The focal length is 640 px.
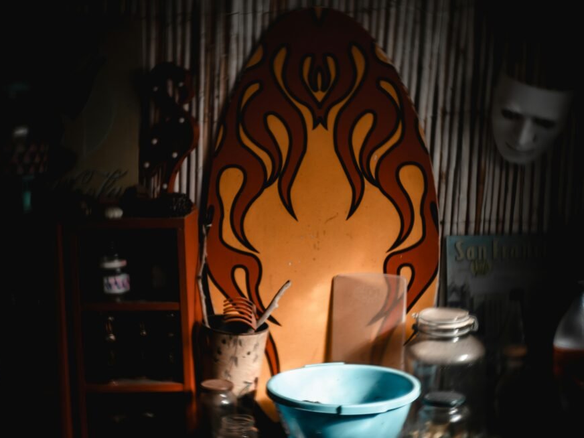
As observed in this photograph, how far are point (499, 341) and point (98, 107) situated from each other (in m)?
1.70

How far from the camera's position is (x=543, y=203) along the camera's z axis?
2.39 meters

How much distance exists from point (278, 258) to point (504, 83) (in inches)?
41.0

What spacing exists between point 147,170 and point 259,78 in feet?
1.75

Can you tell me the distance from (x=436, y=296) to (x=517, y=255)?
340 millimetres

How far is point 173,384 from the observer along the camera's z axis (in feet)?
7.09

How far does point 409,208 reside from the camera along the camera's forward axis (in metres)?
2.36

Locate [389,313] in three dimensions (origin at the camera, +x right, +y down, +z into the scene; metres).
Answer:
(0.36, 0.35, 2.35)

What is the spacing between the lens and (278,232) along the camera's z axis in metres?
2.37

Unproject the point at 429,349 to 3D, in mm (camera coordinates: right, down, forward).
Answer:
(468, 443, 2175)

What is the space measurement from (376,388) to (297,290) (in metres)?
0.46

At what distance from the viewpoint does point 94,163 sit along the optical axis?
2.36 meters

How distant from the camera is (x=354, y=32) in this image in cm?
232

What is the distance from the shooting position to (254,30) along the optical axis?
2.33m

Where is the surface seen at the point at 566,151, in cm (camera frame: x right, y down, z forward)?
(102, -25, 236)

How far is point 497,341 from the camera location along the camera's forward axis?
236 cm

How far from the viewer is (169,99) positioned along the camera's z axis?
7.63 feet

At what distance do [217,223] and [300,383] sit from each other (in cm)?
65
